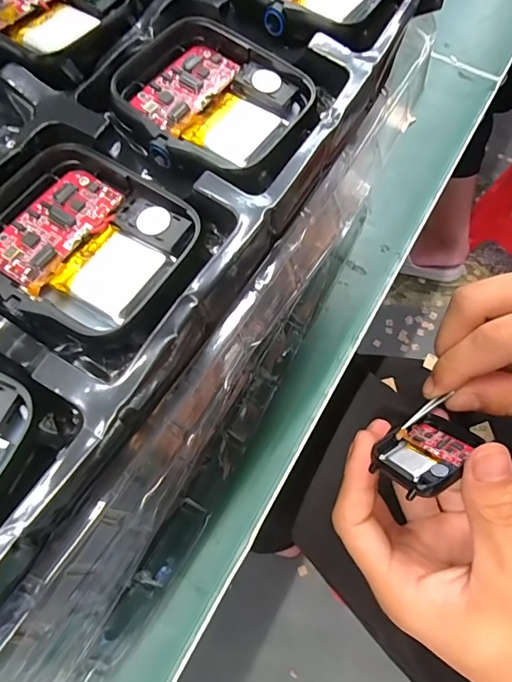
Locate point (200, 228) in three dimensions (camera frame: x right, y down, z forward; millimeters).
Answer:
(-12, -24, 92)

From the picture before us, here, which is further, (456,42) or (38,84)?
(456,42)

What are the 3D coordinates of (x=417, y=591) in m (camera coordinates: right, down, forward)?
(0.070, 0.109, 0.187)

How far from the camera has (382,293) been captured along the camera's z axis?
22.1cm

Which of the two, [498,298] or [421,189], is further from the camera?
[421,189]

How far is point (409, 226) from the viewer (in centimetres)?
23.8

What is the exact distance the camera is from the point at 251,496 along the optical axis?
0.185m

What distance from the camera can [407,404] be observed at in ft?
1.078

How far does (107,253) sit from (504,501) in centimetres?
17.7

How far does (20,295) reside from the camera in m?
0.085

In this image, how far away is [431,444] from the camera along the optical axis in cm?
20.4

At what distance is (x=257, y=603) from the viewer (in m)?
0.781

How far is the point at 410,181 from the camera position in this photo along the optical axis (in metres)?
0.250

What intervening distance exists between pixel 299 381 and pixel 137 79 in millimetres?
139

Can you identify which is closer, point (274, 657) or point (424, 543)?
point (424, 543)

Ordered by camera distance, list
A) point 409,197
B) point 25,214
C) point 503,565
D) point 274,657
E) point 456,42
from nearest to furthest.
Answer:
point 25,214 → point 503,565 → point 409,197 → point 456,42 → point 274,657

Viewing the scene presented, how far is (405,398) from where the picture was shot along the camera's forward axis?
34.2cm

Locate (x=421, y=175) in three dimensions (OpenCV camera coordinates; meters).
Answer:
(0.096, -0.096, 0.251)

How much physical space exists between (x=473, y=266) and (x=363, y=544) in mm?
1035

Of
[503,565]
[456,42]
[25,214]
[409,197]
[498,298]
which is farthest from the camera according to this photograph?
[456,42]

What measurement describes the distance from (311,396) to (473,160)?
875 mm

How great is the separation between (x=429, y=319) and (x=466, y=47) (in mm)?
770

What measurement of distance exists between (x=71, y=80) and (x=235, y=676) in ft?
2.913
